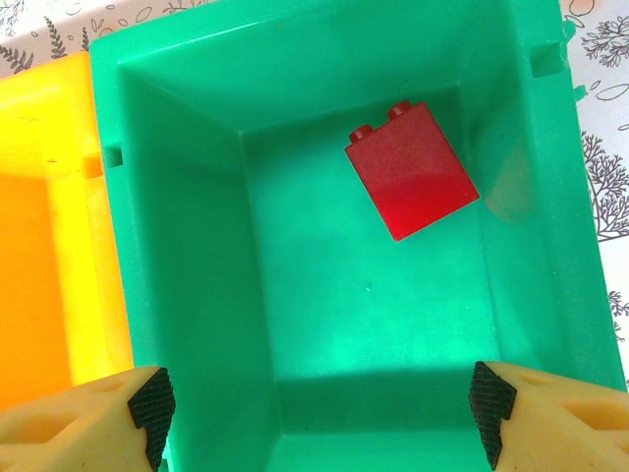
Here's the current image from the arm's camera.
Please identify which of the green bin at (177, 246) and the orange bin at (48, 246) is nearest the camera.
The green bin
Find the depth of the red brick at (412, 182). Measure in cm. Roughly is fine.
Approx. 13 cm
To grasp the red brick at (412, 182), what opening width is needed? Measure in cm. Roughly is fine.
Approx. 3 cm
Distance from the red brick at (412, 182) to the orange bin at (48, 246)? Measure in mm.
Approx. 193 mm
